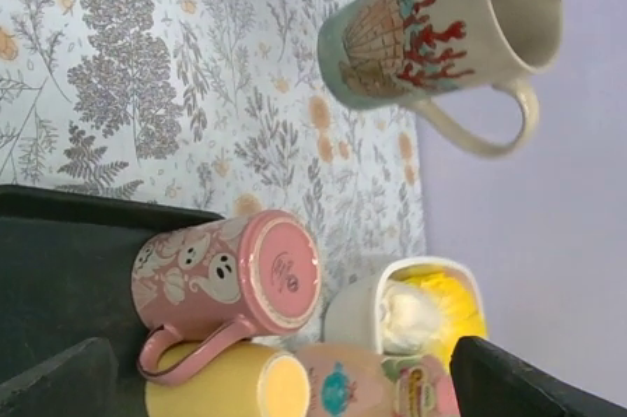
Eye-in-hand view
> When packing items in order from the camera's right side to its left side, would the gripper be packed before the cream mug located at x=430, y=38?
no
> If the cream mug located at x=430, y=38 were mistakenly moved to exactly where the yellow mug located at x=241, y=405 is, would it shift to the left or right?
left
